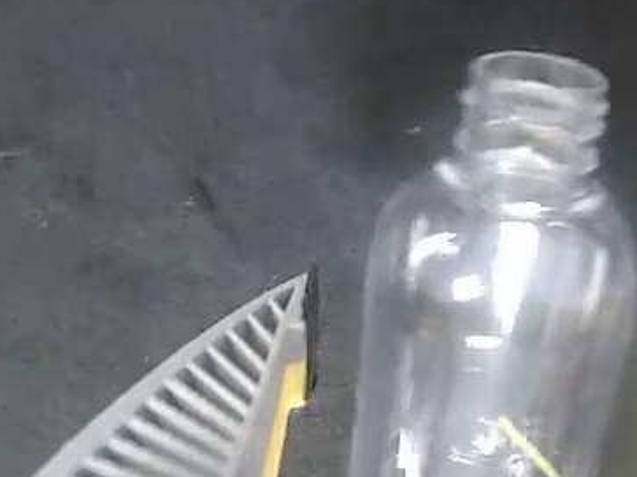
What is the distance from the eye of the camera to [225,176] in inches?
6.14

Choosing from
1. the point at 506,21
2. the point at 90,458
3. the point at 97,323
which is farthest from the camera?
the point at 97,323

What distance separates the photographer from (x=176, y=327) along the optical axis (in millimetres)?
173

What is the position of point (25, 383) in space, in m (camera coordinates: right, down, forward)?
(-0.066, 0.033, 0.192)

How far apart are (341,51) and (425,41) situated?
1.5cm

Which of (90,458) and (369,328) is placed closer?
(90,458)

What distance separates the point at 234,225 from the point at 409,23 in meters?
0.05

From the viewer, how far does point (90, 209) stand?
0.17m

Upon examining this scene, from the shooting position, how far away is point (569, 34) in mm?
129

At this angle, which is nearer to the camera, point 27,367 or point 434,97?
point 434,97

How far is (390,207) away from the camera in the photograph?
148 millimetres

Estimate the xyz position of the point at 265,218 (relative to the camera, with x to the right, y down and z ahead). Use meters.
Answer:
(-0.010, -0.004, 0.158)

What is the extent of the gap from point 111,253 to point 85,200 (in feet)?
0.04

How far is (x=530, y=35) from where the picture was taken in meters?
0.13

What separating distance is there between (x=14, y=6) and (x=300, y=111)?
5.7 cm

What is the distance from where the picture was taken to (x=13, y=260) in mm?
179

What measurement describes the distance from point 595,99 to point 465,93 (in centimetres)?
2.2

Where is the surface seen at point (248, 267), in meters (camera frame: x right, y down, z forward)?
(-0.014, 0.006, 0.163)

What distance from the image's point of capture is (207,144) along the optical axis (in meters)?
0.15

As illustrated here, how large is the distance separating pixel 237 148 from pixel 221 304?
0.03m

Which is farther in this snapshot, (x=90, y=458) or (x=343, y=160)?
(x=343, y=160)

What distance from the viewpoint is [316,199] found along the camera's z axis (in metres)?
0.15

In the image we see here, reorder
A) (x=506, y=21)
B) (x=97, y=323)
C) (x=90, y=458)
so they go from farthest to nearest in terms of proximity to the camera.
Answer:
(x=97, y=323) > (x=506, y=21) > (x=90, y=458)
